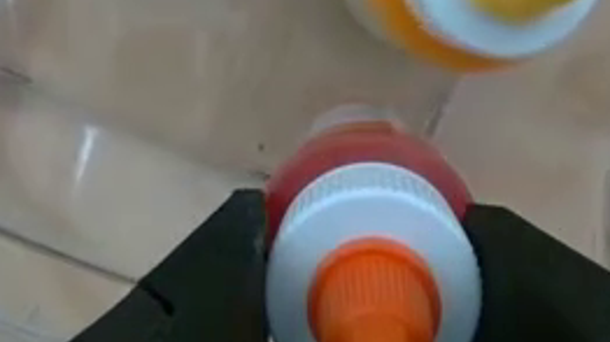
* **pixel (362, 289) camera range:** 8.4 centimetres
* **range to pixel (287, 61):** 21.2 centimetres
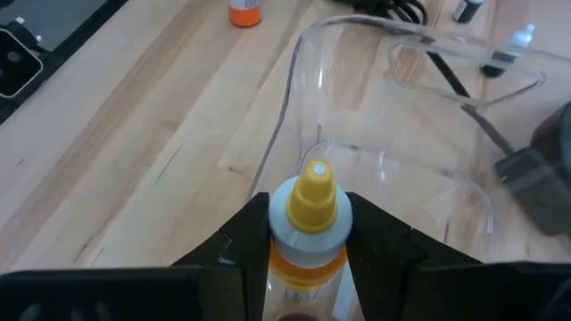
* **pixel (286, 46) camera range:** 28.6 centimetres
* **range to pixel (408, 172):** 22.4 centimetres
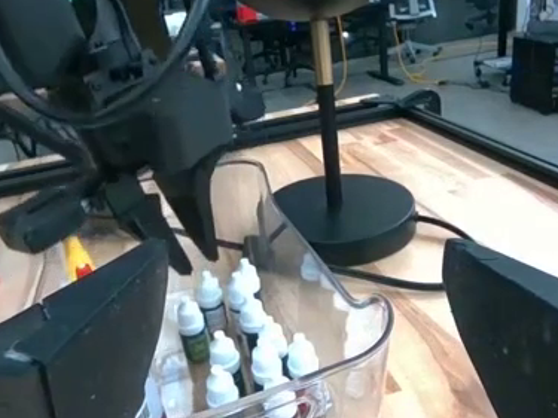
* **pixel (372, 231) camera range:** 42.8 centimetres
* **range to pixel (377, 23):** 384.6 centimetres
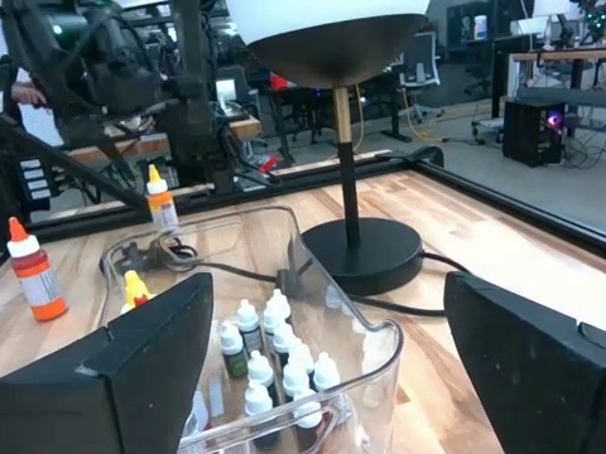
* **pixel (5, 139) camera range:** 64.8 centimetres
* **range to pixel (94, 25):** 45.8 centimetres
